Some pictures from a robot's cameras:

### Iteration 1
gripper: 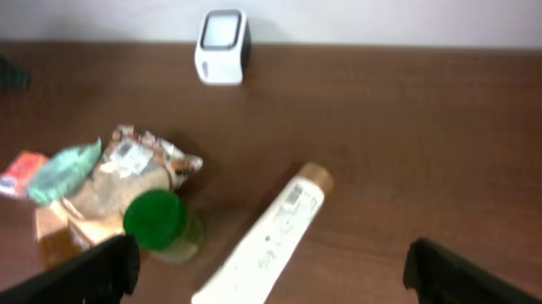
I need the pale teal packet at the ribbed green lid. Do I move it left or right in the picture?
Right.
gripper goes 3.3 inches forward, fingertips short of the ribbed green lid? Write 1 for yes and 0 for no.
1
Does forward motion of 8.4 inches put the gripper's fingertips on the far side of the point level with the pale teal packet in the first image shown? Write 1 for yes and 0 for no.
0

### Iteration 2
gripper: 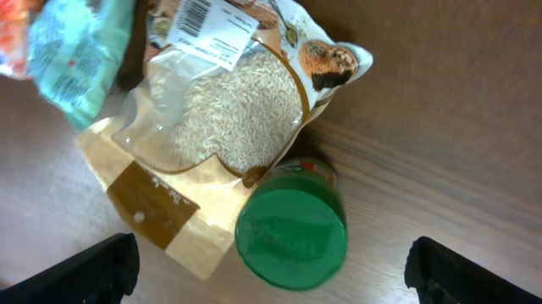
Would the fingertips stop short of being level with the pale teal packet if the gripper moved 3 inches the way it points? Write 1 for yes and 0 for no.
1
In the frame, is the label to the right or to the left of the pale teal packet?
Right.
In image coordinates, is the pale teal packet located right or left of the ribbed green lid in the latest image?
Left.
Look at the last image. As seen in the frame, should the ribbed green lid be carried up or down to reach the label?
Up.
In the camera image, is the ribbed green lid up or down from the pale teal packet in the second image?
Down.
